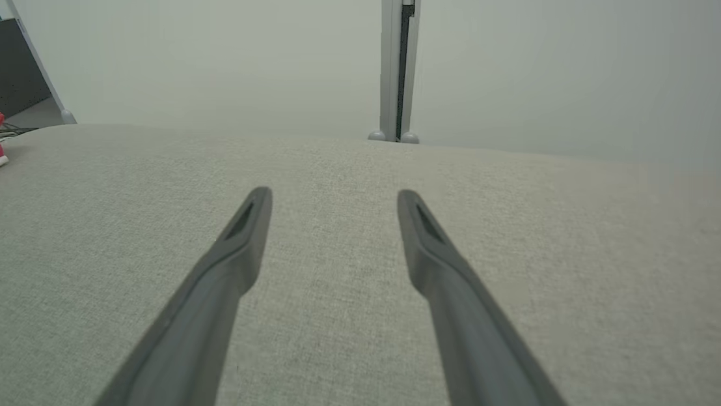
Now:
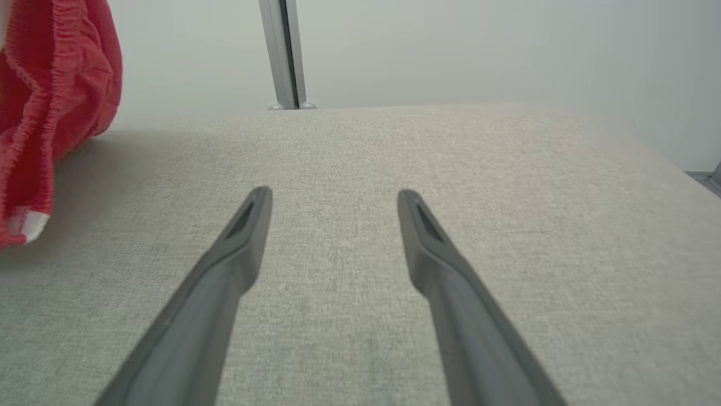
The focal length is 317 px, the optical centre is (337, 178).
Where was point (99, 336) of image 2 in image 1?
[273, 378]
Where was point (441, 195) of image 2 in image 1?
[622, 277]
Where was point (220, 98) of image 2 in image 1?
[324, 119]
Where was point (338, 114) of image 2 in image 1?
[470, 157]
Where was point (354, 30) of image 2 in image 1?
[474, 66]
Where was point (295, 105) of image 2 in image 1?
[397, 135]
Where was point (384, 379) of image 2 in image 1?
out of view
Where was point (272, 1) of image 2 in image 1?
[394, 30]
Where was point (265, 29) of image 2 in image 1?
[382, 58]
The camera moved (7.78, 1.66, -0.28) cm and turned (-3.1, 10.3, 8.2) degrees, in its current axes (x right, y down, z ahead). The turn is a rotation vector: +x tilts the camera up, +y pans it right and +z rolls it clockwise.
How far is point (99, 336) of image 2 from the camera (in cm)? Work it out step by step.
In image 1: (273, 378)
Lens distortion: small
Without the rotation = (273, 378) rotated by (3.1, -10.3, -8.2) degrees = (243, 374)
Shift in x = 243 - 99 = 144 px
Pixels from centre = 243 - 337 = -94 px
Depth = (focal length * move right - pixels from centre * move ahead) / shift = (317 * 7.78 - (-94) * (-0.28)) / 144 = (2466.26 - 26.32) / 144 = 2439.94 / 144 = 16.9 cm
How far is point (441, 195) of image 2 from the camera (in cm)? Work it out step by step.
In image 1: (622, 277)
Lens distortion: too large to triangulate
Depth by eye: about 23.6 cm
